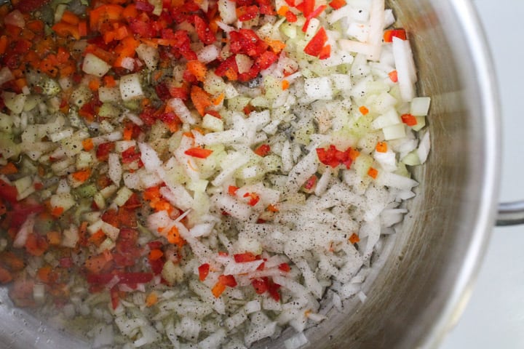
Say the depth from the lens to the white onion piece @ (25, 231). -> ~14.2 in.
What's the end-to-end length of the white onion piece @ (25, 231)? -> ~0.7 in.
